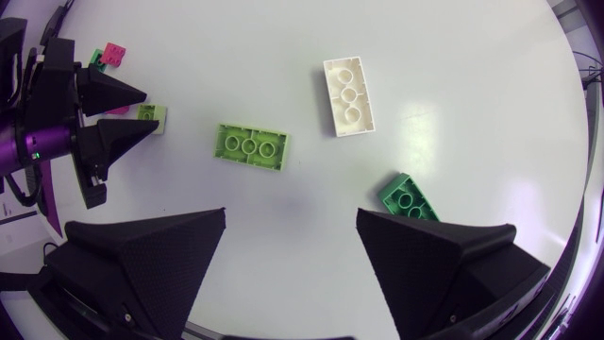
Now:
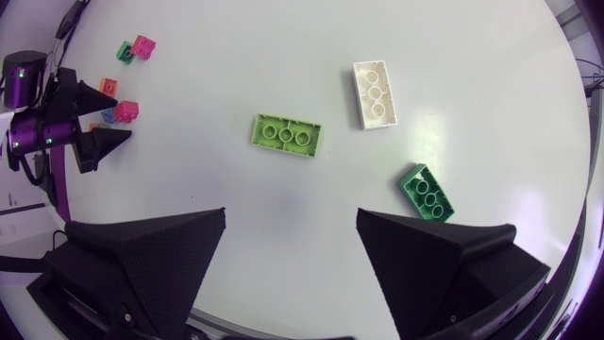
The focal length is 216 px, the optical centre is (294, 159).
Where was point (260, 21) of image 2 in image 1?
[225, 19]
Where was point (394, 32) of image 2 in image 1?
[373, 23]
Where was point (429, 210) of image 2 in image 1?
hidden
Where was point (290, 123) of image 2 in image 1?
[253, 133]
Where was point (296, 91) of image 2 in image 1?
[262, 95]
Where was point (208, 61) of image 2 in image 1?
[173, 67]
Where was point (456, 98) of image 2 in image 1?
[446, 97]
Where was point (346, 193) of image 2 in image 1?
[320, 206]
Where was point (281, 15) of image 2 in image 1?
[247, 11]
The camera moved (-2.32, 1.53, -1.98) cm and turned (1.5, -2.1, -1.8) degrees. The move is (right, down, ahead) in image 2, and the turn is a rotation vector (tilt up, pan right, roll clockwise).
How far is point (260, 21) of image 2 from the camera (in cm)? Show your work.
In image 1: (225, 19)
Lens distortion: too large to triangulate
Estimated depth ~ 22.0 cm
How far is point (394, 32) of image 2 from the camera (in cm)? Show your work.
In image 1: (373, 23)
Lens distortion: too large to triangulate
Estimated depth ~ 19.1 cm
